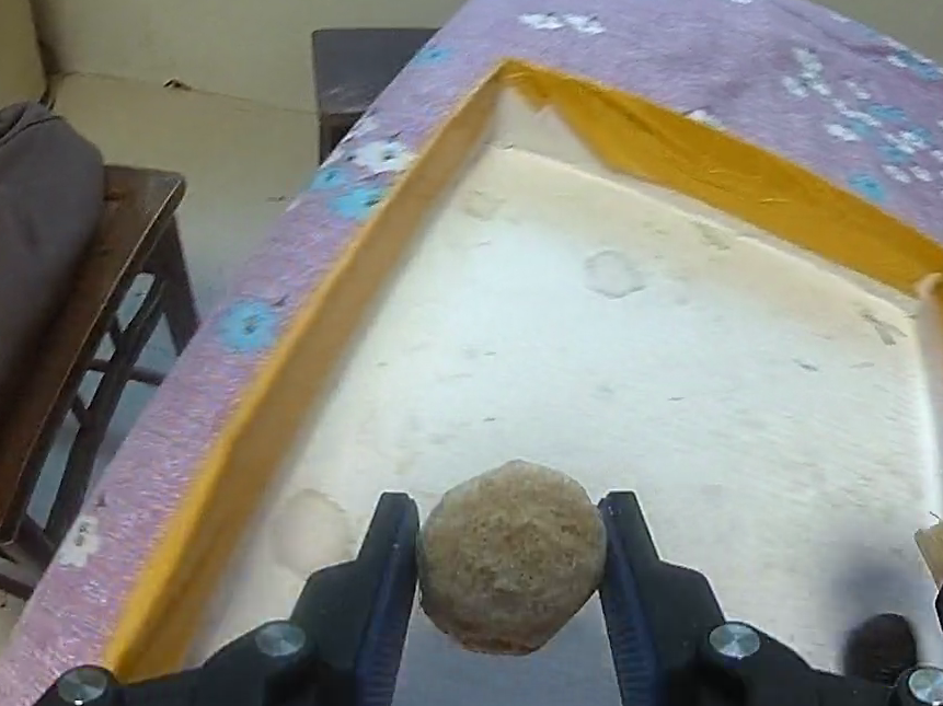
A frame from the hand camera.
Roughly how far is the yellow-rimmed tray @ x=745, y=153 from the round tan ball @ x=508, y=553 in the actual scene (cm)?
22.2
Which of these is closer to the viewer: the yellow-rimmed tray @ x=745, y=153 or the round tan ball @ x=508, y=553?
round tan ball
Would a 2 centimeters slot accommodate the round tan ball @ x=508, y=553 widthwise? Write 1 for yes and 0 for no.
0
